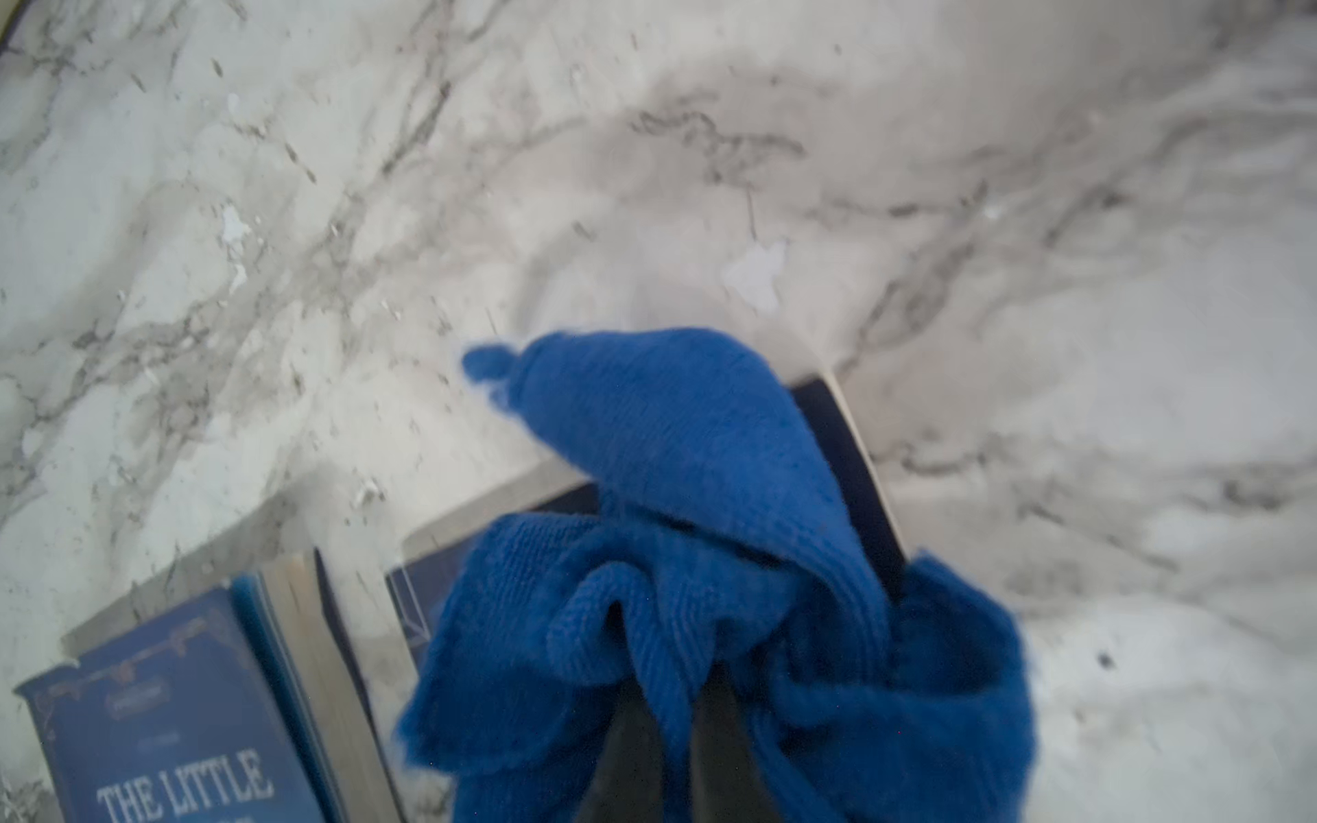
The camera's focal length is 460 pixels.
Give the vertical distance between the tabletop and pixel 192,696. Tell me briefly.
Its height is 1.8cm.
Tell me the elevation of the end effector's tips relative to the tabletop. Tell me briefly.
The tips are 2.0cm up.
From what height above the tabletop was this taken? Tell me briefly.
It's 10.9cm up.
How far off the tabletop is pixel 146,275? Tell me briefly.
Its height is 0.0cm.
